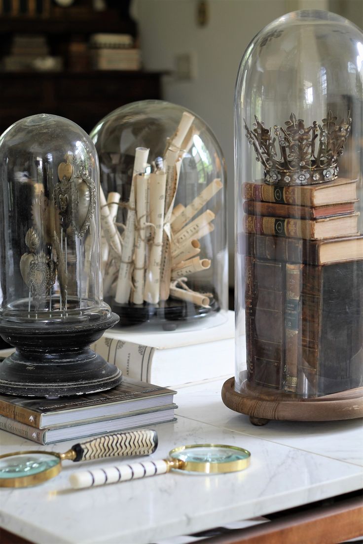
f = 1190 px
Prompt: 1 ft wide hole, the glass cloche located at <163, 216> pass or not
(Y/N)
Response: Y

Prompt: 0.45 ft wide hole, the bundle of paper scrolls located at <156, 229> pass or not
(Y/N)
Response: N

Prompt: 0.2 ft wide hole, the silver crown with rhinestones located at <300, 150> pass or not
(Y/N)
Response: N

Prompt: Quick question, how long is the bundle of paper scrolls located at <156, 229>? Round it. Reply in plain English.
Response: Along its longest axis, the bundle of paper scrolls located at <156, 229> measures 1 ft.

